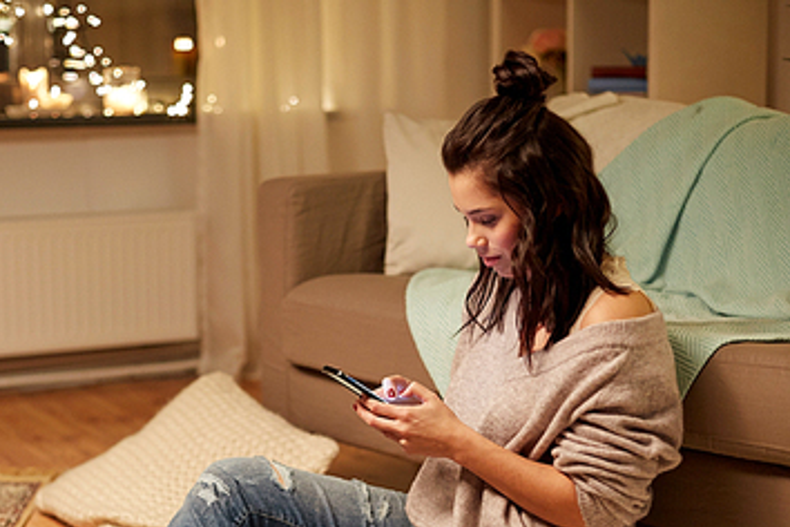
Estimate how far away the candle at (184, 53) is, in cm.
355.3
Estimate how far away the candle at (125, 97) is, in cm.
347.7
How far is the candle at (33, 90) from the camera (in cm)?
335.0
